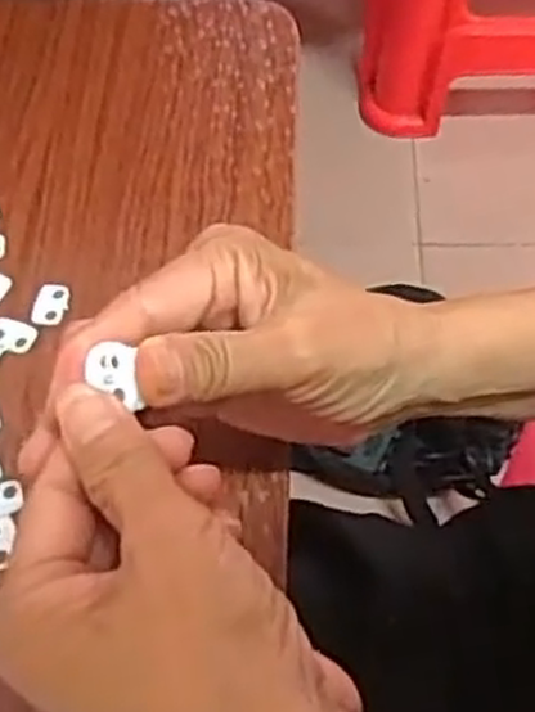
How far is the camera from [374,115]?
113.1 cm

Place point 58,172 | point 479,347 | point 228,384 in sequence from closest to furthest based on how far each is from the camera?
point 228,384 < point 479,347 < point 58,172

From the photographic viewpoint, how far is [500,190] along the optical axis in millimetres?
1093

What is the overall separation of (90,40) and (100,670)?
339 mm

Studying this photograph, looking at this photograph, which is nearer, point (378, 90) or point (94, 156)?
point (94, 156)

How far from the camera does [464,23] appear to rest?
1.015 m

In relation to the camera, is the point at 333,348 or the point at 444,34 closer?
the point at 333,348

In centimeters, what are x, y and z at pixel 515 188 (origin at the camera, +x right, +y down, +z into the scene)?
(27.0, -18.3, 109.5)

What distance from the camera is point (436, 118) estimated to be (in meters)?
1.109

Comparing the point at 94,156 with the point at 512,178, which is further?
the point at 512,178

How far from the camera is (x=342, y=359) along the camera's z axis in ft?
1.072

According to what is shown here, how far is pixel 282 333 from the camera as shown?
0.321 meters

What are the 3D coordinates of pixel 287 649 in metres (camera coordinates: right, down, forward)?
(0.005, 0.068, 0.251)

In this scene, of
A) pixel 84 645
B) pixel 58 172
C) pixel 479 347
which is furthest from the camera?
pixel 58 172

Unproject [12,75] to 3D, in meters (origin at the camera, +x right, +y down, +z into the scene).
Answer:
(-0.121, -0.134, 0.484)

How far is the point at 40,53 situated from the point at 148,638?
0.330 metres

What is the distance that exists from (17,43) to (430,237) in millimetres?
624

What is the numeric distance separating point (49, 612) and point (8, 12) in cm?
34.7

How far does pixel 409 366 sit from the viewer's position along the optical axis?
0.348m

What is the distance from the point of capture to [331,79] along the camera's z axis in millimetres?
1153

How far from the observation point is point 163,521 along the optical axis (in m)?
0.266

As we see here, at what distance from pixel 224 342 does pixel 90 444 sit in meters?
0.053

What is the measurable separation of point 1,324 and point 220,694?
22.8cm
